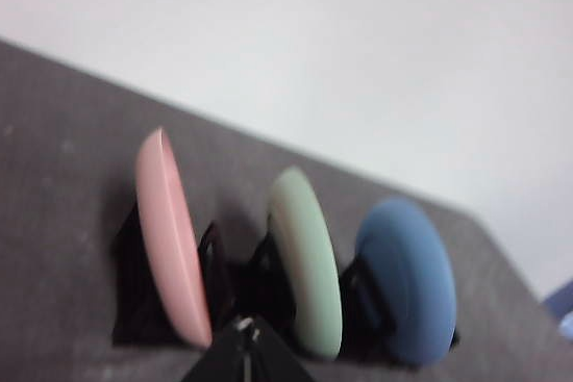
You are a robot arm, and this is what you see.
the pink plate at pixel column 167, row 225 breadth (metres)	0.039
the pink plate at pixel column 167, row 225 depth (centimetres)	33.4
